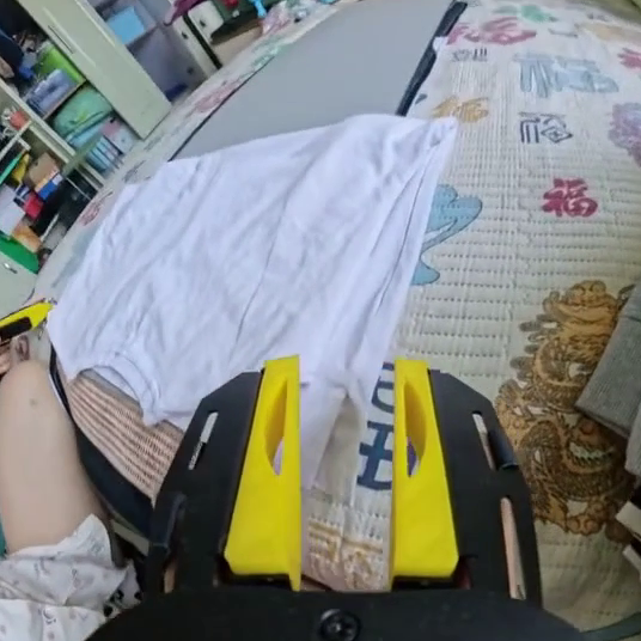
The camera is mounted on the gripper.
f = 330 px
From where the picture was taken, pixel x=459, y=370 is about 9.1 in away.
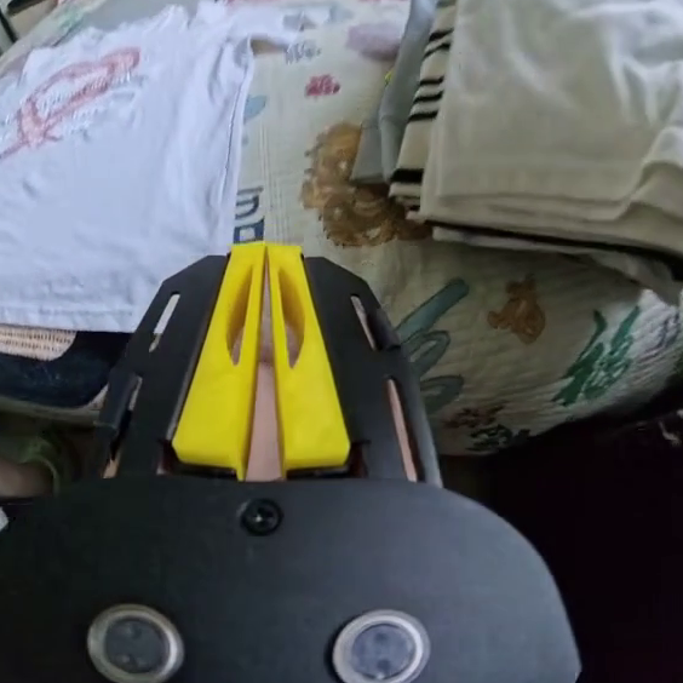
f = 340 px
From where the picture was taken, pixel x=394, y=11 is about 20.7 in away.
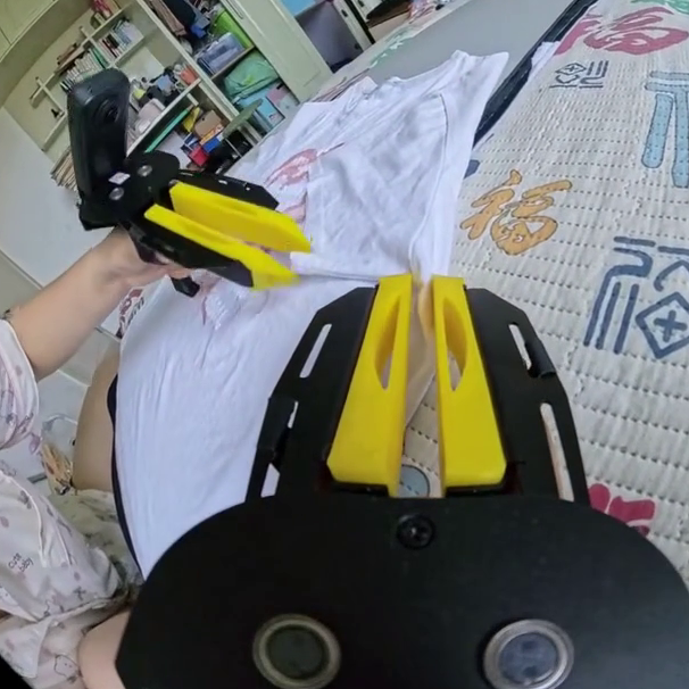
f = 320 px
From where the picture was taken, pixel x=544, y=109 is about 8.1 in away.
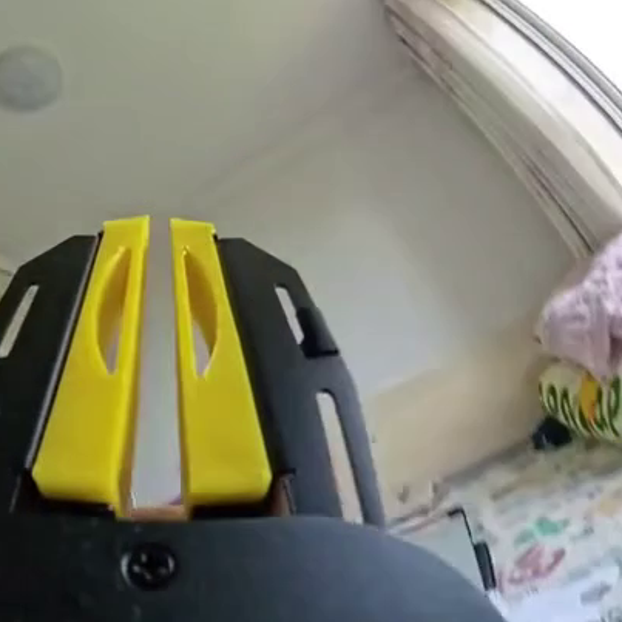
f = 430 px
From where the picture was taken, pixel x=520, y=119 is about 100.7 in away.
